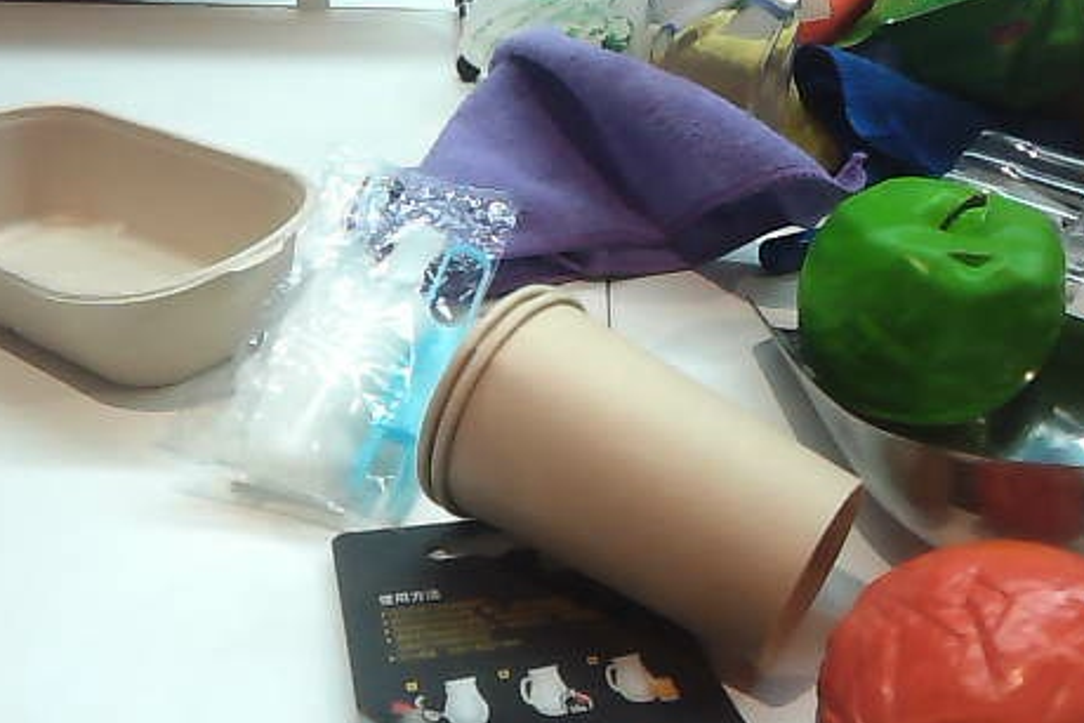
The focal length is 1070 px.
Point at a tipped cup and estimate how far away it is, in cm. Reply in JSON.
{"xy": [656, 474], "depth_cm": 25.9}
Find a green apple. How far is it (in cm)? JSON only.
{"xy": [927, 293], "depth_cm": 32.0}
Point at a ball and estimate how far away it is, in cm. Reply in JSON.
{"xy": [1028, 721], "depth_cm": 18.5}
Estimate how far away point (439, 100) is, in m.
0.619
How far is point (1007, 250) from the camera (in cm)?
32.4
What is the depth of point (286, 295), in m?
0.360
